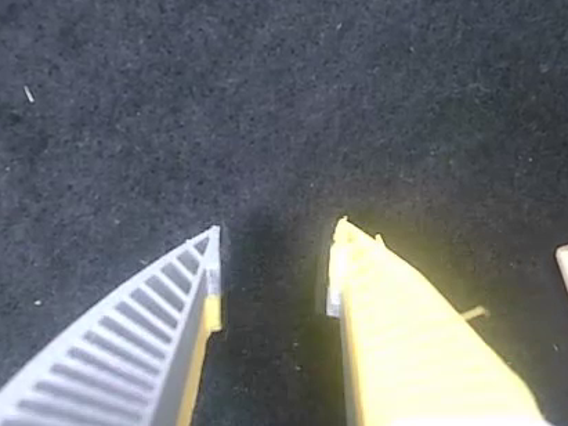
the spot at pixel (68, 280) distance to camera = 0.13 meters.
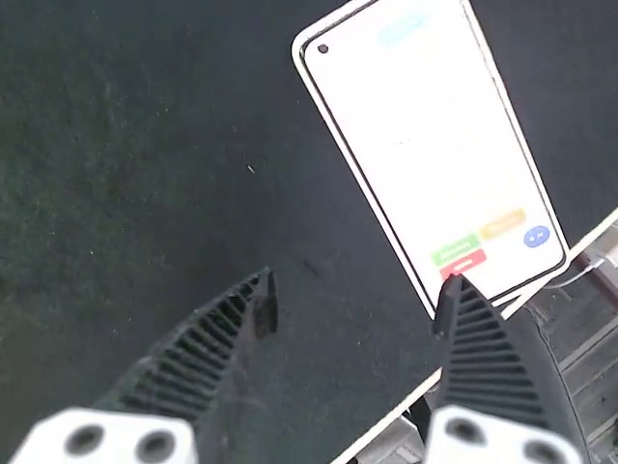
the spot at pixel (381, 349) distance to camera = 0.24 meters.
